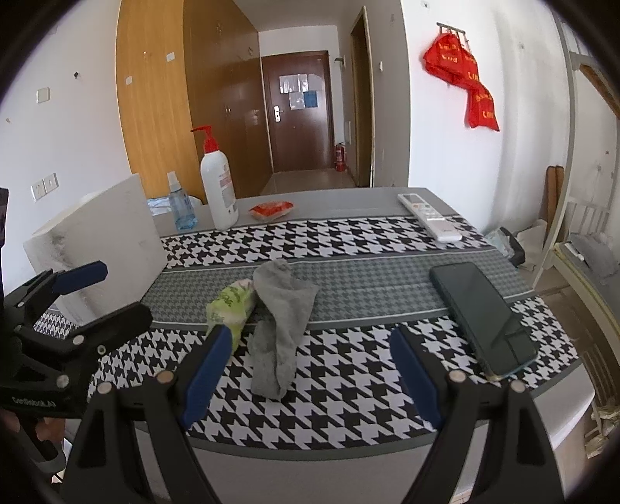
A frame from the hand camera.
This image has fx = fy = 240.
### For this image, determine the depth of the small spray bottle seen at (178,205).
16.5 inches.

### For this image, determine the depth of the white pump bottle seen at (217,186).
14.7 inches.

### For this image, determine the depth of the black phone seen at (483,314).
7.7 inches.

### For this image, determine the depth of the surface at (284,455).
5.0 inches.

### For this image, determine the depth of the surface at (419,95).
36.9 inches.

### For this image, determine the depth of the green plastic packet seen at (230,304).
8.1 inches.

